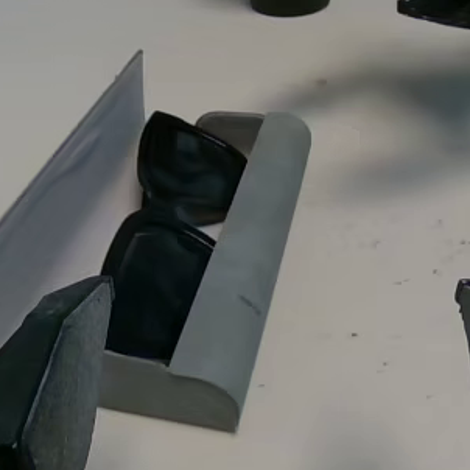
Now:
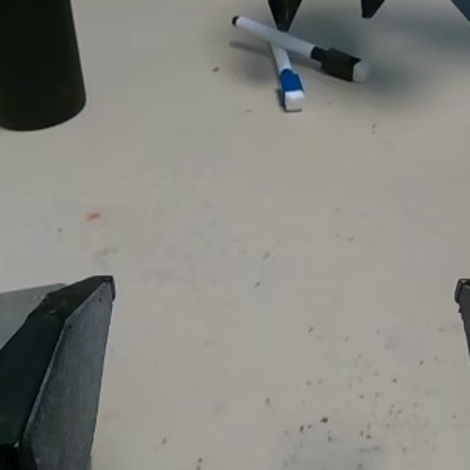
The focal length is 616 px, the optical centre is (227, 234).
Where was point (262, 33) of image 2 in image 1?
out of view
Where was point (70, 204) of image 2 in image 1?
[304, 73]
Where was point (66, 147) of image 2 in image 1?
[306, 33]
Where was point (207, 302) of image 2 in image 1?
[404, 155]
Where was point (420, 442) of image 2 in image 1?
out of view
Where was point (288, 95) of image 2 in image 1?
out of view
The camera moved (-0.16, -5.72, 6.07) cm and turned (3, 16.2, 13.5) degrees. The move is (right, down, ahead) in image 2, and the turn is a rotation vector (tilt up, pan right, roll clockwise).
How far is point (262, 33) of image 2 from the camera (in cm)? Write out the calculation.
Match in image 1: out of view, so can't triangulate
Estimated depth ≈ 41.0 cm
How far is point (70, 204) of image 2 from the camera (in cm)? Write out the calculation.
Match in image 1: (304, 73)
Lens distortion: small
Without the rotation = (304, 73) rotated by (-3, -16.2, -13.5) degrees = (94, 112)
Disparity in y = 112 − 204 = -92 px
Pixels from centre = 112 − 234 = -122 px
Depth = (focal length × move down − pixels from centre × move ahead) ÷ disparity = (616 × (-5.72) − (-122) × 6.07) ÷ (-92) = (-3523.52 − (-740.54)) ÷ (-92) = -2782.98 ÷ (-92) = 30.2 cm
